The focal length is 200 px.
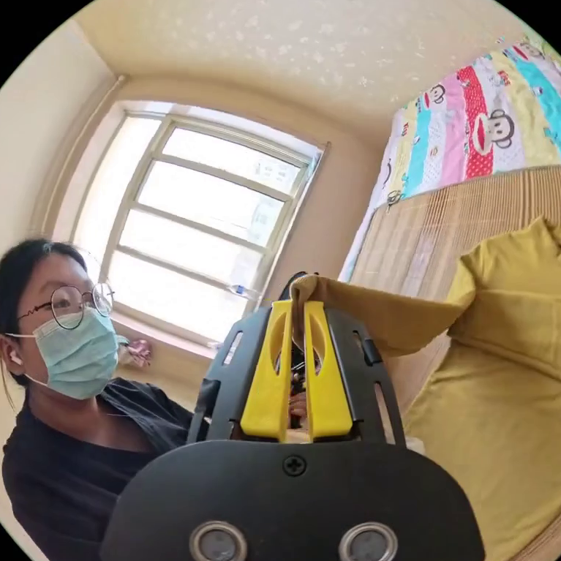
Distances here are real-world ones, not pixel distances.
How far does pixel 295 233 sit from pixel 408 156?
1.095 meters

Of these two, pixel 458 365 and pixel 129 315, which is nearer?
pixel 458 365

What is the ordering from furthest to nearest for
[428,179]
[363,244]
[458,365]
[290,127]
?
1. [290,127]
2. [363,244]
3. [428,179]
4. [458,365]

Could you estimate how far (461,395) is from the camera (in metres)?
0.310

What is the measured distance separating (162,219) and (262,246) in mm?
1074

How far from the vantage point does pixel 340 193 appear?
177.1 centimetres

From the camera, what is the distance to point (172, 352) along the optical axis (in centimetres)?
182.9

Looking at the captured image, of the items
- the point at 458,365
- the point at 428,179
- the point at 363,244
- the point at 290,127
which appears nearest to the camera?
the point at 458,365

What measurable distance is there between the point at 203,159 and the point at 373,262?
188.1cm

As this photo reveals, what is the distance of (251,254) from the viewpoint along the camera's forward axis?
1.965 metres

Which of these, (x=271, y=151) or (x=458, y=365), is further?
(x=271, y=151)

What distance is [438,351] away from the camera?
0.441m

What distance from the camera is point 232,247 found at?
1943 mm

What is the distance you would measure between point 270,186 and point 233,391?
2.093 meters

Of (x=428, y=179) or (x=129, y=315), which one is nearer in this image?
(x=428, y=179)

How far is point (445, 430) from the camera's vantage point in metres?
0.298

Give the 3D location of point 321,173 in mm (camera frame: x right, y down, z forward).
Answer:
(364, -999, 1753)

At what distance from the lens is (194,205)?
1866mm

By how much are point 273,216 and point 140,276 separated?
1520mm

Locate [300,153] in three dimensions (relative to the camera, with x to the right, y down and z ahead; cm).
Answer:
(19.0, -130.5, 188.3)

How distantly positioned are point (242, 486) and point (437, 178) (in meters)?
1.069

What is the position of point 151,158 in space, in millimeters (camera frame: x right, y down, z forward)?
(-1345, -1320, 1722)

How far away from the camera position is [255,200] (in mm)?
1911
